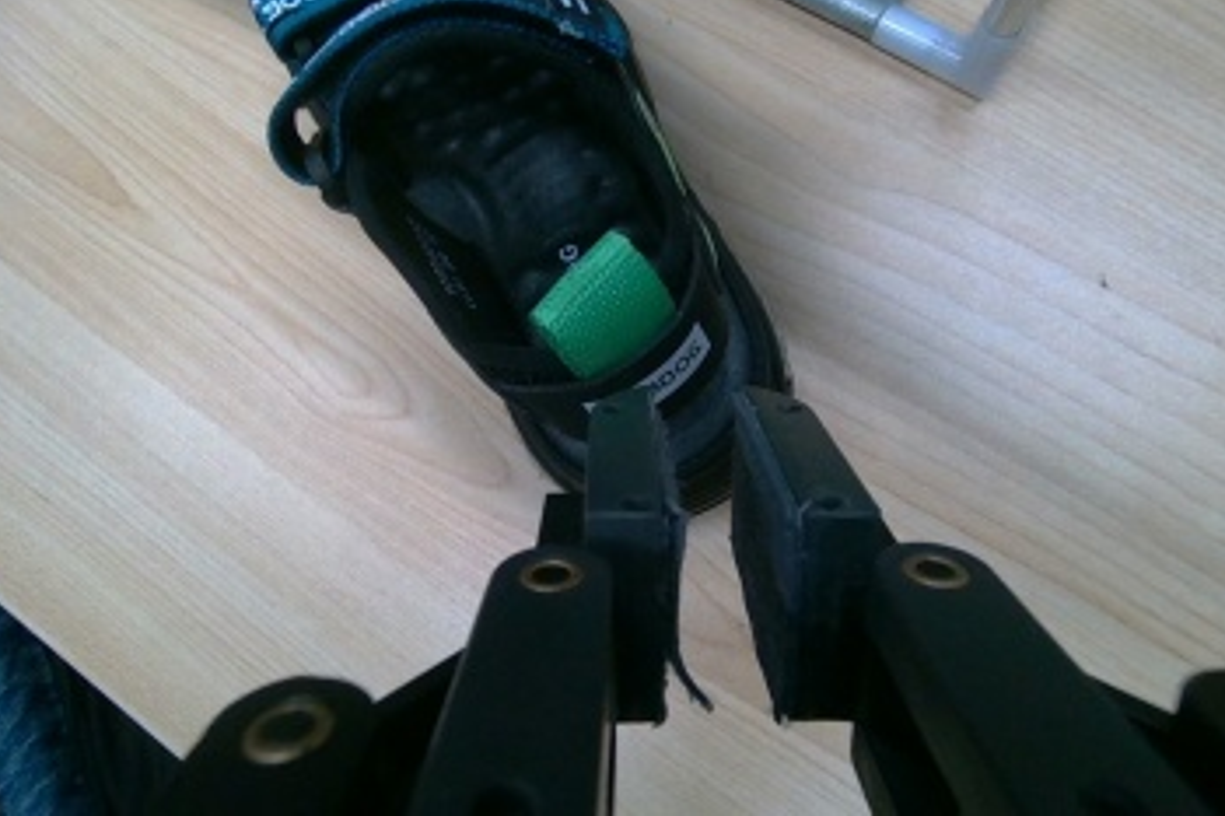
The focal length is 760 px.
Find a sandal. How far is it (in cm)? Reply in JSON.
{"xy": [488, 145], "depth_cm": 20.5}
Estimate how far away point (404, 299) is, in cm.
22.6
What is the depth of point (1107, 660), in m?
0.19
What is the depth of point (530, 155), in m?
0.20
